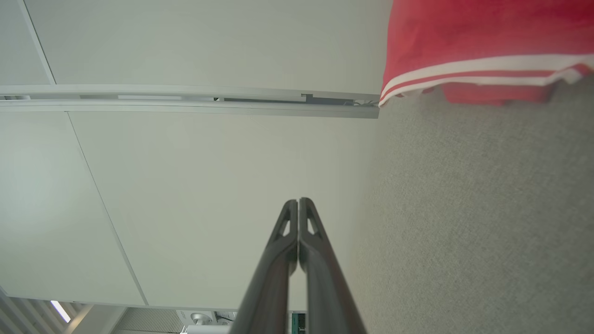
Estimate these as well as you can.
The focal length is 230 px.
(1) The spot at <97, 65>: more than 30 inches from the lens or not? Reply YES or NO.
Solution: NO
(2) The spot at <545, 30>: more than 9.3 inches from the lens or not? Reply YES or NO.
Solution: NO
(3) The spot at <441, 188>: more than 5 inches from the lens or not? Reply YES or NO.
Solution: YES
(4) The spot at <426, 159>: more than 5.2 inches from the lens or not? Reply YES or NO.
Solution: YES
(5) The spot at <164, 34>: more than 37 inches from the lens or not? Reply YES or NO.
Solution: NO
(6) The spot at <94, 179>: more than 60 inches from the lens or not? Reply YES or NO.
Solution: NO
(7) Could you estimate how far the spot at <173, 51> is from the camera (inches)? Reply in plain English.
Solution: That's 19.2 inches.
